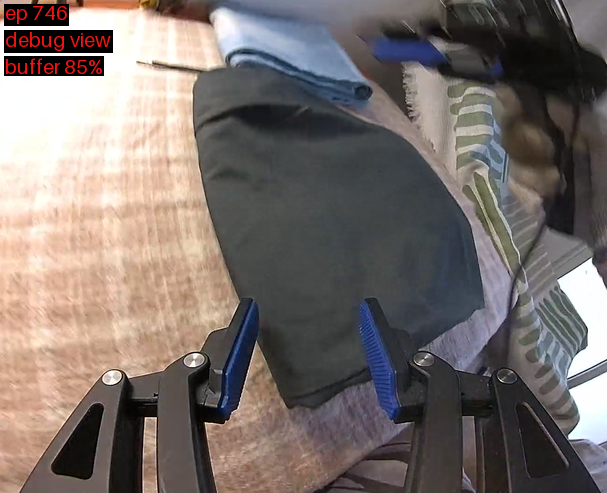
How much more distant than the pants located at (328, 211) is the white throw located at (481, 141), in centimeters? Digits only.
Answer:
26.2
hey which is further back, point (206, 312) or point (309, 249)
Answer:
point (309, 249)
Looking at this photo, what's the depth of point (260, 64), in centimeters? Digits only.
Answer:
26.9
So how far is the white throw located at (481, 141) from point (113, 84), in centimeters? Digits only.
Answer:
59.5
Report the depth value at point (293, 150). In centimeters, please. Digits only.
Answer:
21.1
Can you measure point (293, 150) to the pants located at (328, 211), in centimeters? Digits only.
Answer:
5.6
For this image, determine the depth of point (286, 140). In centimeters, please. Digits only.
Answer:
21.1
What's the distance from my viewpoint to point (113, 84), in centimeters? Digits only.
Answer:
17.1
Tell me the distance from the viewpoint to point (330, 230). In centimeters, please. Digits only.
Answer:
19.0
